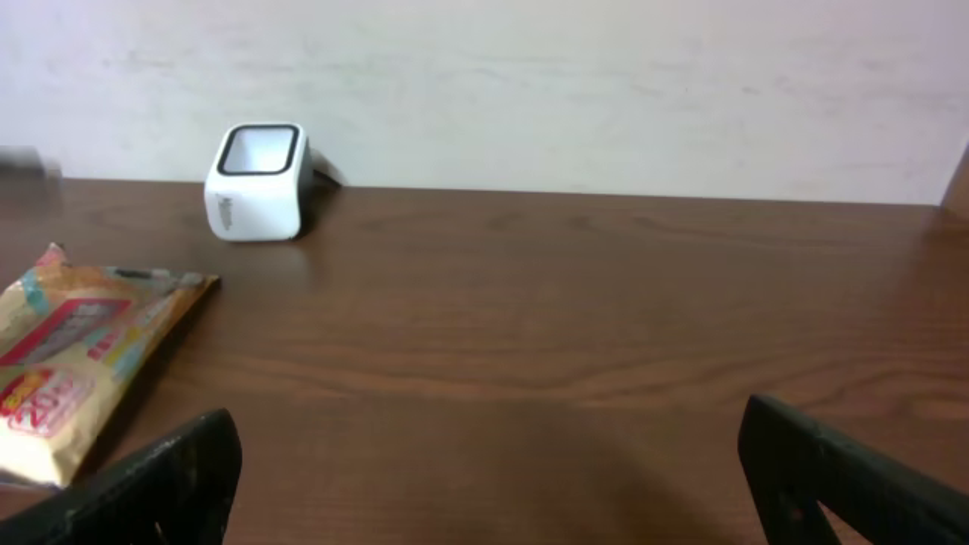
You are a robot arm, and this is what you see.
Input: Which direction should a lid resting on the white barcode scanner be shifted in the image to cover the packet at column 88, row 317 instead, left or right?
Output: left
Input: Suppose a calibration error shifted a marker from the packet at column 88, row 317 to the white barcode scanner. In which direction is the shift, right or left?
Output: right
